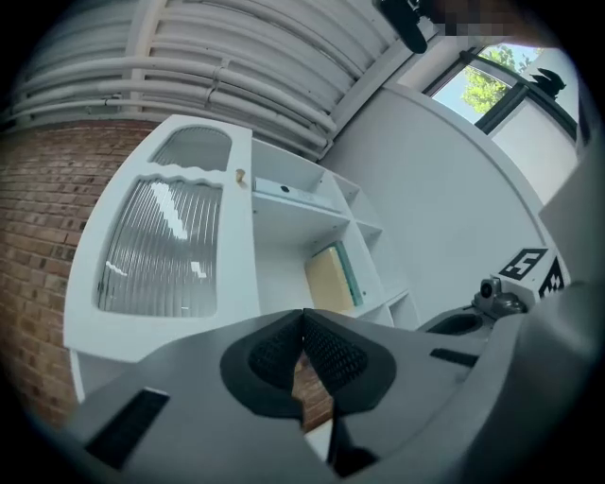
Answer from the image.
Prompt: Is the distance from the camera to pixel (260,245) smaller than the distance from the camera to pixel (348,295)? (yes/no)
Response: No

Prompt: Is the distance from the camera to pixel (299,119) smaller than the distance from the camera to pixel (249,170)? (yes/no)
Response: No

Prompt: Is the distance from the camera to pixel (315,302) smaller than the distance from the camera to pixel (379,305)? (yes/no)
Response: No

Prompt: Is pixel (342,263) in excess of 20 cm from the lens? (yes/no)
Response: Yes

Prompt: What is the direct line distance between pixel (379,305) and pixel (315,302)? I need it in centimeters. Use a full sentence.
Response: The distance of pixel (379,305) from pixel (315,302) is about 25.1 cm.

